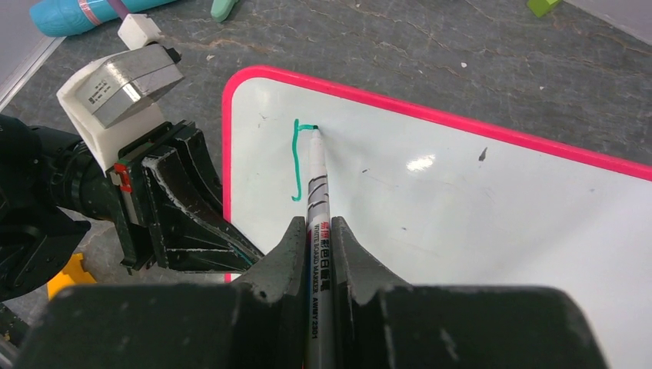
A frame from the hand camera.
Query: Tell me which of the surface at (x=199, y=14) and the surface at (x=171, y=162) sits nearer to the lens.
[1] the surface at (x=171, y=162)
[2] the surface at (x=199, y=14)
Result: 1
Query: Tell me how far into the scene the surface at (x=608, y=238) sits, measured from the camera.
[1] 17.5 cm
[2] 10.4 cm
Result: 1
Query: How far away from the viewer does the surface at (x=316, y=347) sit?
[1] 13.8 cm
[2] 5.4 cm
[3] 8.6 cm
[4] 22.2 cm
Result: 3
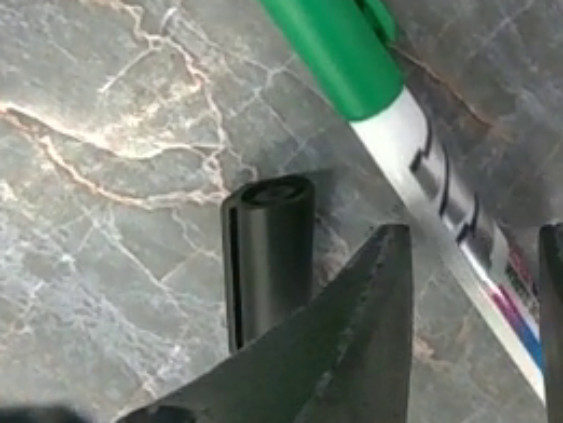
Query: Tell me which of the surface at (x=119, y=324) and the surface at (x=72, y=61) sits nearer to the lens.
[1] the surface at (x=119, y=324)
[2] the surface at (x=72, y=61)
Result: 2
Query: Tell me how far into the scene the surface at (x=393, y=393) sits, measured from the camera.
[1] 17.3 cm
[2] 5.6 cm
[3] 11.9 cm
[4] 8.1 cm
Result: 3
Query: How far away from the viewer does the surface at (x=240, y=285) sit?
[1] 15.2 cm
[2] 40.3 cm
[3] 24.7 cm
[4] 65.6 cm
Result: 1
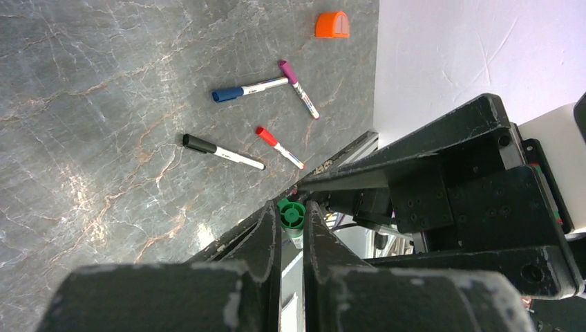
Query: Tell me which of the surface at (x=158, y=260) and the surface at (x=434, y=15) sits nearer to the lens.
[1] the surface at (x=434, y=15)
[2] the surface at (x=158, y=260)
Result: 2
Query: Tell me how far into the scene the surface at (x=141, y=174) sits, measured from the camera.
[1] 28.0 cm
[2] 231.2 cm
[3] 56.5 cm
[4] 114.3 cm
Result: 1
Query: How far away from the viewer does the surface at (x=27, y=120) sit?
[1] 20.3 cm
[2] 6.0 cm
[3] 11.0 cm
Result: 1
